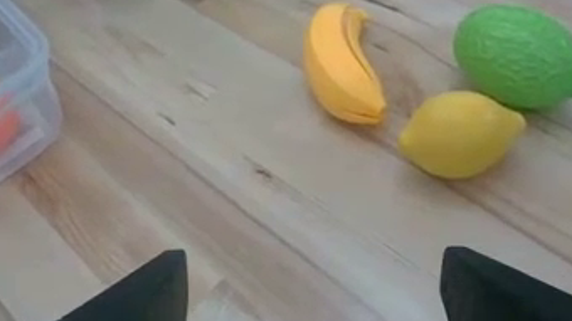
With the yellow fruit at pixel (461, 130) as the reference, is the lime-green fruit at pixel (519, 52) down or up on screen?
Answer:
Up
Does the yellow fruit at pixel (461, 130) have a width below 2 cm?
Answer:
Nope
In this wrist photo, which way must the lime-green fruit at pixel (519, 52) be shifted sideways to sit at the horizontal centre?
Answer:
Left
